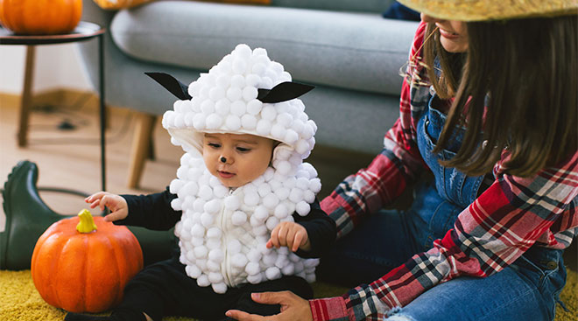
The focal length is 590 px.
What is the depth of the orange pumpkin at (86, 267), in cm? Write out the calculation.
Edge pixels: (31, 261), (143, 261)
Actual size ~ 19.9 cm
Apparent size = 143 - 31 = 112 px
Depth = focal length * actual size / apparent size = 590 * 19.9 / 112 = 104.8 cm
